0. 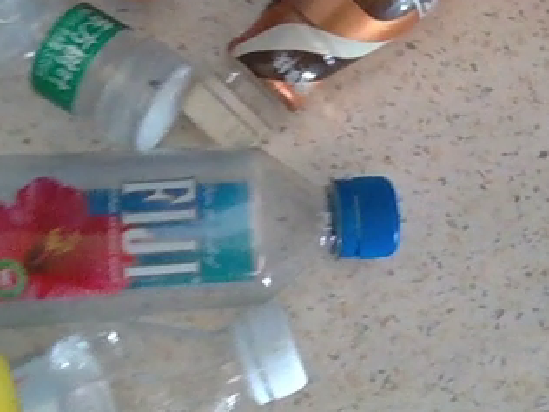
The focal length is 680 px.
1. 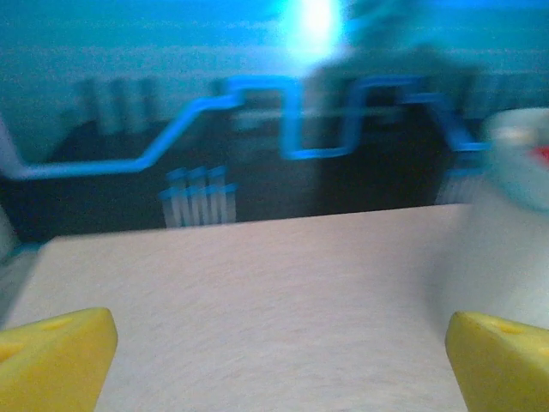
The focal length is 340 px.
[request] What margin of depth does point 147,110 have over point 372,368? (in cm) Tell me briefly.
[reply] The gap is 8.6cm.
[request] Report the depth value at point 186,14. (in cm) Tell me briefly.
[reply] Roughly 47.5cm from the viewpoint.
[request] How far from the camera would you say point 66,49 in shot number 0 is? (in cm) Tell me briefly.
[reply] Roughly 24.1cm.
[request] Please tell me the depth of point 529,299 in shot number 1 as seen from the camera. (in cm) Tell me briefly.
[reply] That's 34.2cm.
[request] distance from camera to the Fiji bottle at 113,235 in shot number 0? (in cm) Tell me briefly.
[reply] Somewhere near 22.4cm.
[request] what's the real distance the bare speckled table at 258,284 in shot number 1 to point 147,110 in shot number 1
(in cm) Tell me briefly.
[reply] Around 33.9cm, point to point.
